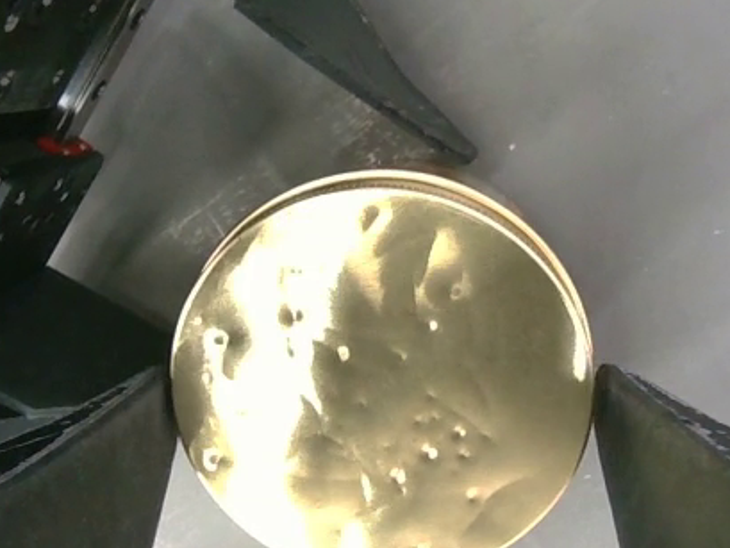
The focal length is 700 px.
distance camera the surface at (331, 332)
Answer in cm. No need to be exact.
~13 centimetres
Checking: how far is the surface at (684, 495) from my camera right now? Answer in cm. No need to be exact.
~10 centimetres
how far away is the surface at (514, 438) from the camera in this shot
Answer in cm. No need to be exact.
~13 centimetres
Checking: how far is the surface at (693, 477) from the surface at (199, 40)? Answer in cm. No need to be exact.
~16 centimetres
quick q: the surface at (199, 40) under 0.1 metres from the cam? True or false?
False
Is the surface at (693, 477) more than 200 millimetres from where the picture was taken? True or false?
False
